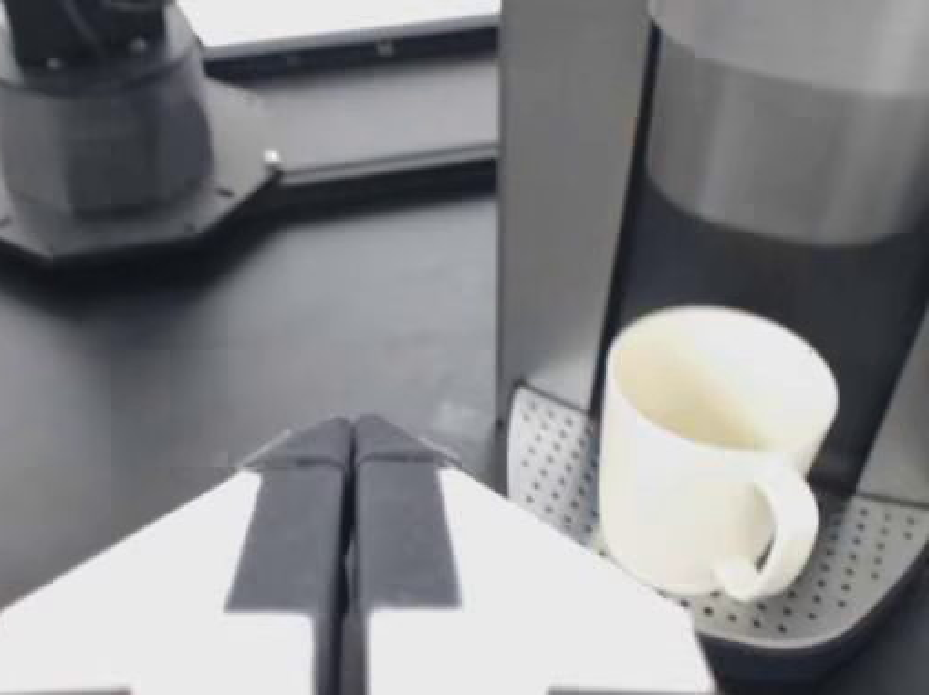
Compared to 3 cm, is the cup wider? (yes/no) yes
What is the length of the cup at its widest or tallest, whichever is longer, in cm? 11.1
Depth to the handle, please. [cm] 39.1
